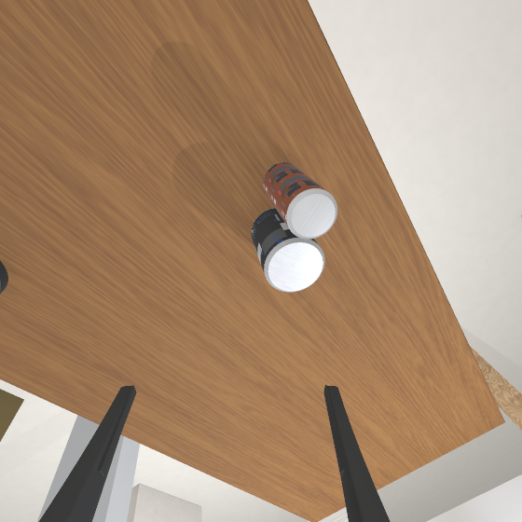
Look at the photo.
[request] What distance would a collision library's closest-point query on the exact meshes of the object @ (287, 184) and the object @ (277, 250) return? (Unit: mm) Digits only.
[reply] 9
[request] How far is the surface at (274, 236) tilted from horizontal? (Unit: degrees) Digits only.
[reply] 90
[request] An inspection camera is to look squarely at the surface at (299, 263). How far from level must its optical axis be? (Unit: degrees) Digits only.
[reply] 90
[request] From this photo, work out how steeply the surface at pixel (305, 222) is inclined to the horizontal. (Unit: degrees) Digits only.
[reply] 0
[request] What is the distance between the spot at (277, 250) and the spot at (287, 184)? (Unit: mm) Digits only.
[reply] 72
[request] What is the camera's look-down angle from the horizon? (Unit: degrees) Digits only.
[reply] 59
